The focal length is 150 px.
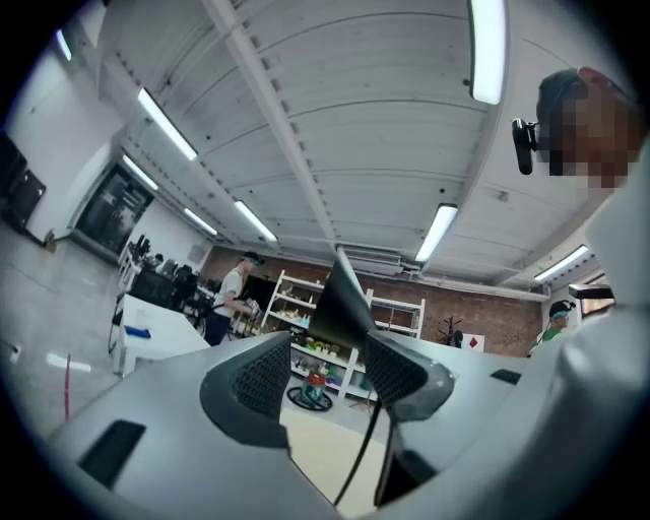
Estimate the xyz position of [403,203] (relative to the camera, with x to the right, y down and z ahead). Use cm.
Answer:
(103.7, -75.1, 185.3)

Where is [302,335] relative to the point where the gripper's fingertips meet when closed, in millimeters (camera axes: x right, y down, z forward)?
(-512, 1542, 2864)

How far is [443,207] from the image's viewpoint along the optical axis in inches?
49.77

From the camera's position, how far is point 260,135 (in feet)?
4.815

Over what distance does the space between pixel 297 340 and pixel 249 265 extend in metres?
1.995

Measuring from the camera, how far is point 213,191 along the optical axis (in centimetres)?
248.5

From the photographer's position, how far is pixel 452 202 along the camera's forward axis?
1.521 meters

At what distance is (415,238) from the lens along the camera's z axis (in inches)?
93.63

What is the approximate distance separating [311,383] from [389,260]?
2475mm

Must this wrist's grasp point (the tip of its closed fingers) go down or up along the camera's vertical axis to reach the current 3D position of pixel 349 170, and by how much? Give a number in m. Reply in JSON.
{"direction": "up", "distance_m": 1.131}

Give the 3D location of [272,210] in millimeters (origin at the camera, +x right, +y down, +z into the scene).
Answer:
(-1100, -1004, 2958)

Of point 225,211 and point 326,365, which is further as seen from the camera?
point 225,211

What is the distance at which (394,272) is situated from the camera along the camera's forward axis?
3.156 metres

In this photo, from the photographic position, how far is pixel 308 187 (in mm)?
1903

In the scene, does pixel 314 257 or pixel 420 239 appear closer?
pixel 420 239

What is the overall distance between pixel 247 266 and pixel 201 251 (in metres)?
4.372

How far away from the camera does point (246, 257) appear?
1649 mm

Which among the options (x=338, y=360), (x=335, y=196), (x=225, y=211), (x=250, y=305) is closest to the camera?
(x=250, y=305)

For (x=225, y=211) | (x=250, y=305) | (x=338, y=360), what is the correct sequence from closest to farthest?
(x=250, y=305) < (x=338, y=360) < (x=225, y=211)

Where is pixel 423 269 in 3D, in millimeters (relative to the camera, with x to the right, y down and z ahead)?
(1993, 210, 2840)

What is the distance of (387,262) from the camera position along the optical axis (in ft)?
9.404

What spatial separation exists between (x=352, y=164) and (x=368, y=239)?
156.8cm

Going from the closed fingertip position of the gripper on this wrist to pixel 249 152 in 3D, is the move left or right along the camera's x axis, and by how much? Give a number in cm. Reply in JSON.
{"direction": "left", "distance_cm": 107.6}

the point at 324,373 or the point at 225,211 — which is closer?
the point at 324,373

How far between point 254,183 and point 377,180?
1.982m

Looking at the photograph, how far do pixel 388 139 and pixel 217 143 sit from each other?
229.0 cm

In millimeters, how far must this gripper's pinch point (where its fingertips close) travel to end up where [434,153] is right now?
1836
